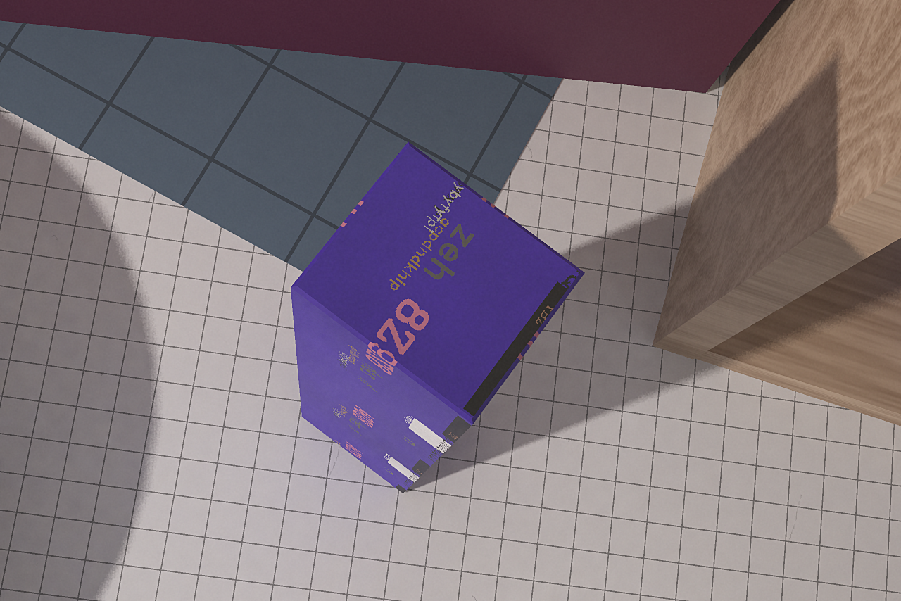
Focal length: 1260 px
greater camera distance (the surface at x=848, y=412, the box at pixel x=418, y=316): the surface at x=848, y=412
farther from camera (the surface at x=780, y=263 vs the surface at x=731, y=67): the surface at x=731, y=67
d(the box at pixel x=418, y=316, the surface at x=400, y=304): 0.4 centimetres
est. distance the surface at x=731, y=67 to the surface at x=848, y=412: 13.4 centimetres
